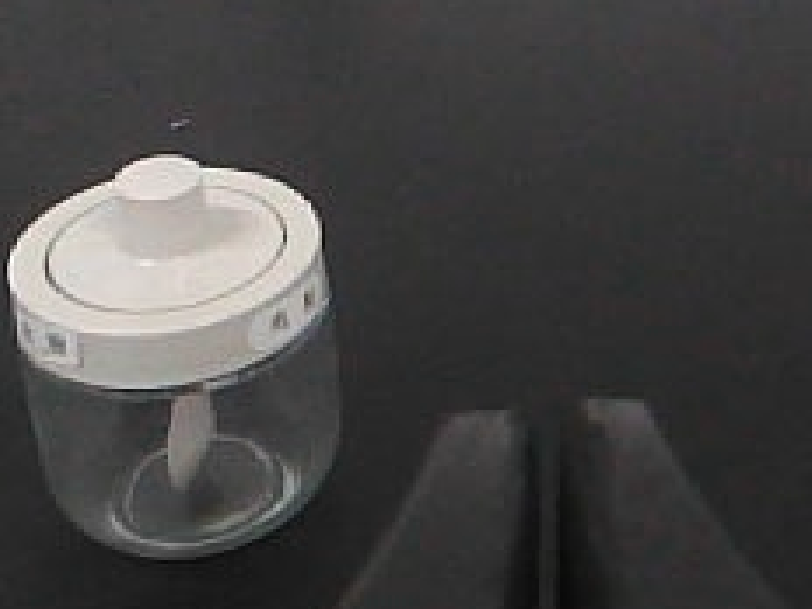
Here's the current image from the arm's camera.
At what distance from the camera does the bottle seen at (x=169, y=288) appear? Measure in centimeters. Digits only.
43.6

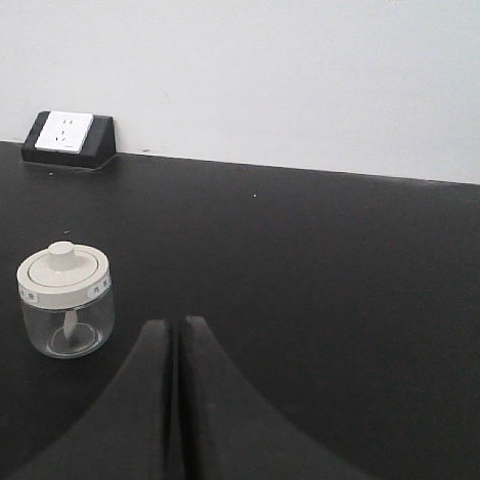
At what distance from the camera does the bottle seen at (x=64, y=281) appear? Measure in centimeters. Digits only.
43.4

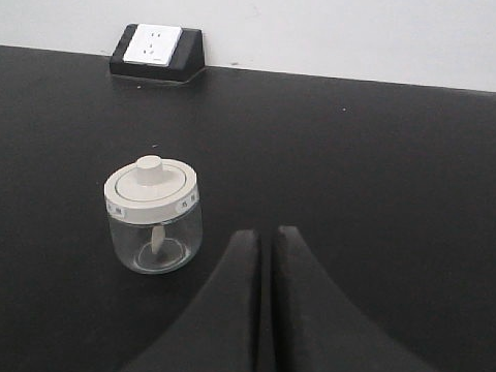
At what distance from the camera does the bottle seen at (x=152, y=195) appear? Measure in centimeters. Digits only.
43.4

